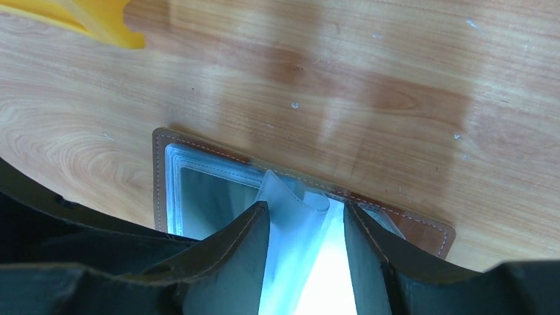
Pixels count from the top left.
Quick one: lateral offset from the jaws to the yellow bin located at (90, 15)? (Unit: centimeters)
6.9 to the left

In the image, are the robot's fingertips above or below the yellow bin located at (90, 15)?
below

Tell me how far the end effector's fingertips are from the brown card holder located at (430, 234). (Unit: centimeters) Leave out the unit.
6.1

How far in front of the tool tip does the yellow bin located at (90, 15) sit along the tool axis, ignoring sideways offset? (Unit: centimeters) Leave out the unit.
2.8

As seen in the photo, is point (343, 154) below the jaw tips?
no

